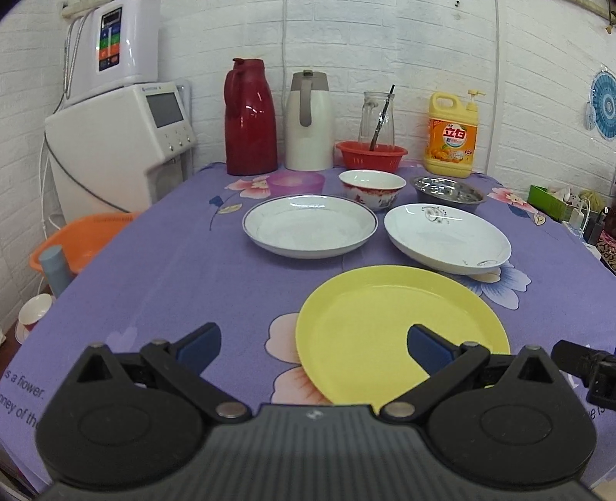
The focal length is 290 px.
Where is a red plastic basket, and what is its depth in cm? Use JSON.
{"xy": [372, 154], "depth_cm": 63.5}
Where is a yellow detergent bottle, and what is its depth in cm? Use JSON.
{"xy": [453, 137], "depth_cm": 67.8}
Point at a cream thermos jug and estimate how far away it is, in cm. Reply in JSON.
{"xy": [310, 121], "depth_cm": 61.2}
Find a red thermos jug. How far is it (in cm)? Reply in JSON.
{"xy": [250, 118], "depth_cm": 63.0}
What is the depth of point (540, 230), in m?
0.445
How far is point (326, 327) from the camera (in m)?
0.248
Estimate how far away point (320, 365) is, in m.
0.212
